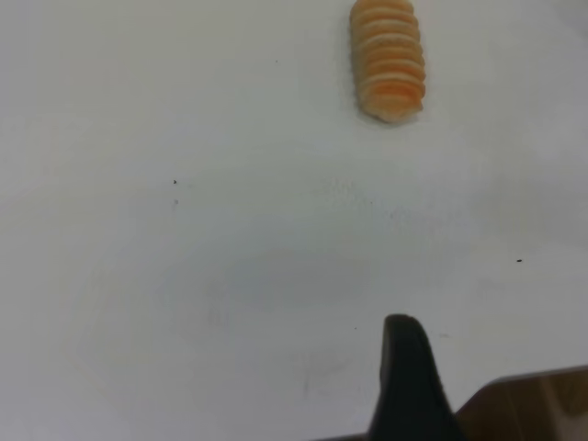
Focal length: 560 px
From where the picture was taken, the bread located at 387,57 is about 51 centimetres away.
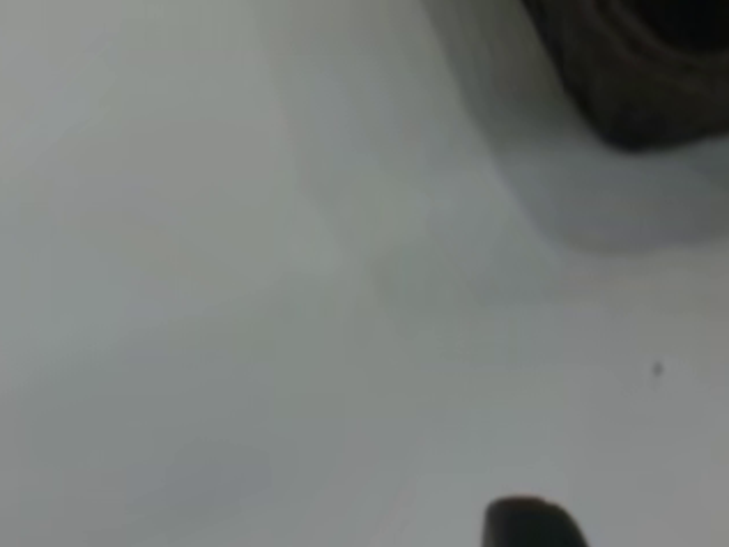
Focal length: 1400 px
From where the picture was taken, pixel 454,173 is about 53 centimetres away.
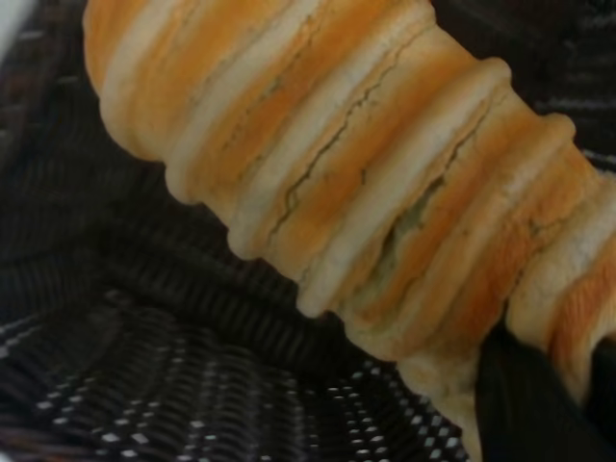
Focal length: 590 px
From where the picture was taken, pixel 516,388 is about 10 centimetres away.
